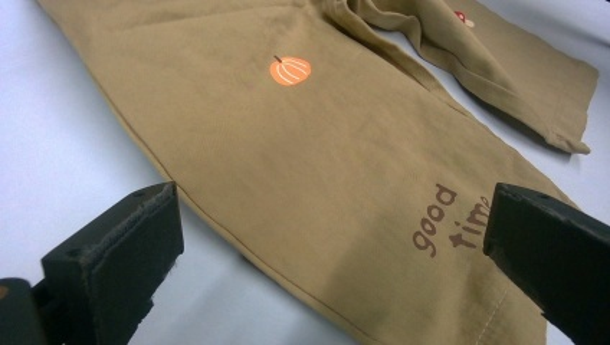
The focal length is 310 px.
The depth of the cloth near 288,157 is sixteen centimetres.
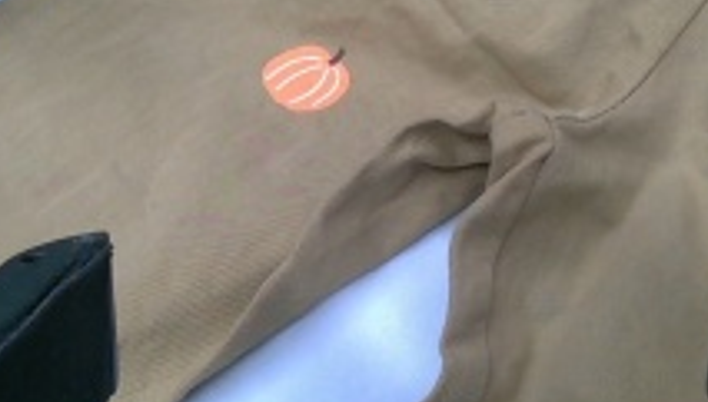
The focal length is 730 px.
The depth of the point at 181,31 is twenty-three centimetres.
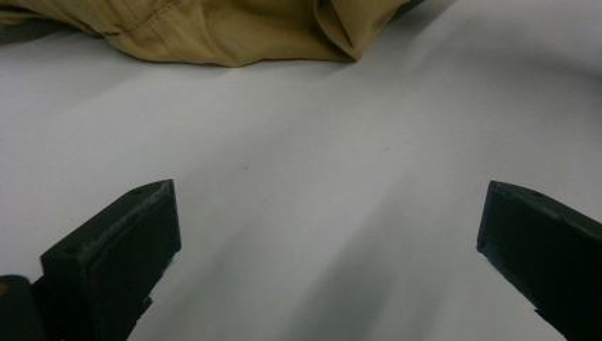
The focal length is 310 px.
The depth of the tan cloth near 234,33 is seventeen centimetres.
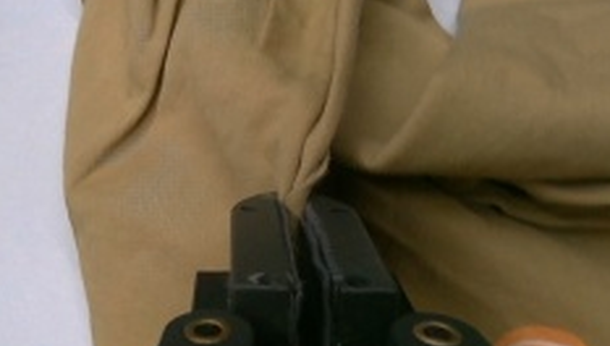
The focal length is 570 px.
The depth of the tan cloth near 202,79 is fourteen centimetres.
